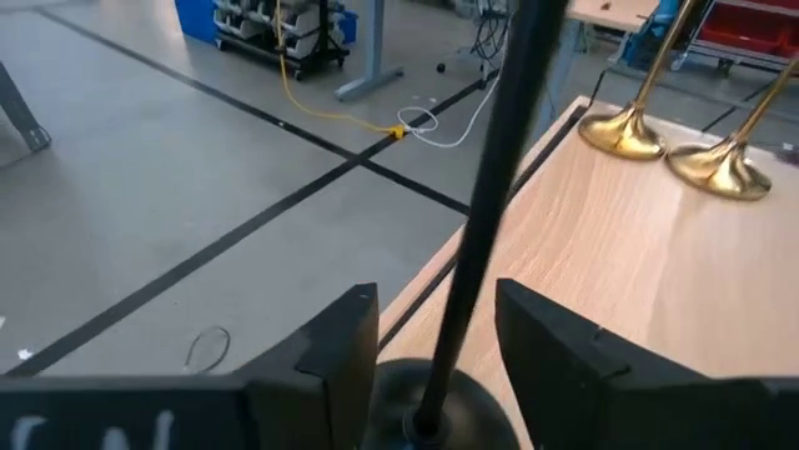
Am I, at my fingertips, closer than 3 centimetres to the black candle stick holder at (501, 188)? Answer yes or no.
no
